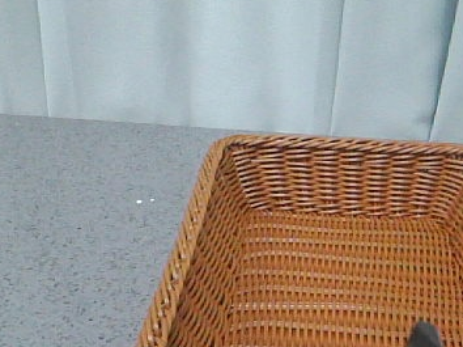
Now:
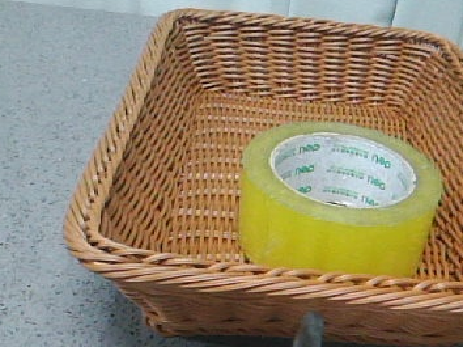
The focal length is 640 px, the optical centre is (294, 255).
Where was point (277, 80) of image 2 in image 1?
[322, 197]
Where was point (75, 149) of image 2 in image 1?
[131, 279]
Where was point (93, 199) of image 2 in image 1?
out of view
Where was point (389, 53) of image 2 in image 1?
[431, 168]
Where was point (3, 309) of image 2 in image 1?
out of view
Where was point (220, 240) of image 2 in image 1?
out of view
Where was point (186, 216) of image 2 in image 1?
out of view
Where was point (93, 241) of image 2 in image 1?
out of view
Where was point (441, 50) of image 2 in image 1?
out of view
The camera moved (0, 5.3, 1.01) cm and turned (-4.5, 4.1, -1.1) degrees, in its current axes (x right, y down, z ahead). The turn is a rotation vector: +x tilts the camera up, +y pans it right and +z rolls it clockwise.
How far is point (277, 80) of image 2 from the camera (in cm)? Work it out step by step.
Match in image 1: (322, 197)
Lens distortion: small
Without the rotation = (322, 197) rotated by (4.5, -4.1, 1.1) degrees = (278, 146)
Shift in y = 146 − 80 = 66 px
Pixels from centre = 146 − 255 = -109 px
Depth = (focal length × move down − pixels from centre × move ahead) ÷ shift = (640 × 5.3 − (-109) × 1.01) ÷ 66 = (3392 − (-110.09)) ÷ 66 = 3502.09 ÷ 66 = 53.1 cm
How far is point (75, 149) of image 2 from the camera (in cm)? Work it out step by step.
Match in image 1: (131, 279)
Lens distortion: small
Without the rotation = (131, 279) rotated by (4.5, -4.1, 1.1) degrees = (81, 225)
Shift in y = 225 − 149 = 76 px
Pixels from centre = 225 − 255 = -30 px
Depth = (focal length × move down − pixels from centre × move ahead) ÷ shift = (640 × 5.3 − (-30) × 1.01) ÷ 76 = (3392 − (-30.3)) ÷ 76 = 3422.3 ÷ 76 = 45.0 cm
